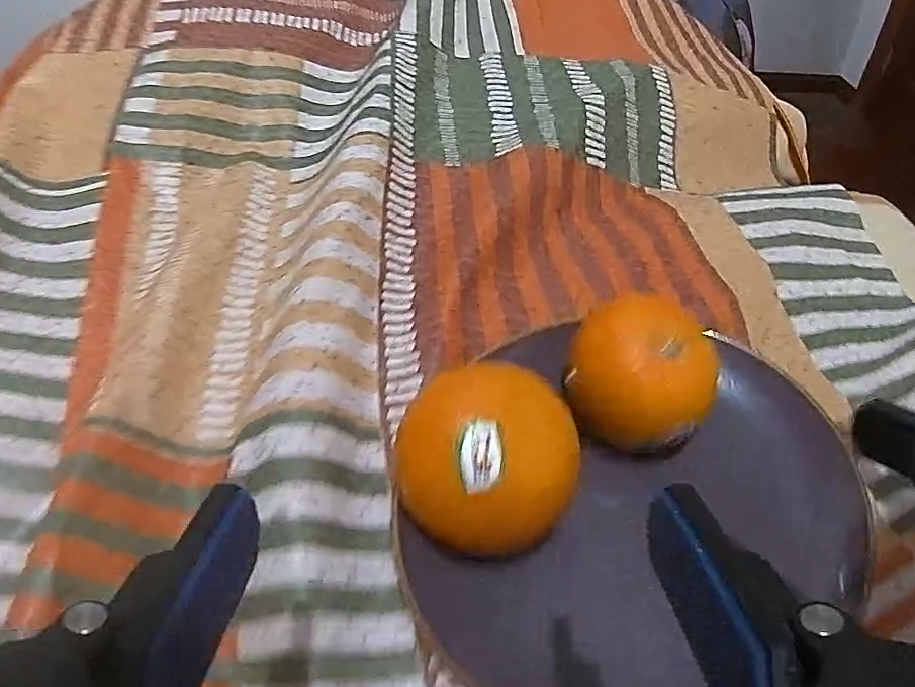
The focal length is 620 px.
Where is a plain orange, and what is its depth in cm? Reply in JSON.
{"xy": [644, 370], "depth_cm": 22.7}
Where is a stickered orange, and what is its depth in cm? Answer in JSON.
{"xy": [487, 458], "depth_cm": 19.0}
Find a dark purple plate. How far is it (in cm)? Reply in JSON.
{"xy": [606, 587], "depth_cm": 21.3}
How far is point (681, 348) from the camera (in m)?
0.23
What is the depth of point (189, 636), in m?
0.08
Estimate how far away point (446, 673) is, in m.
0.19
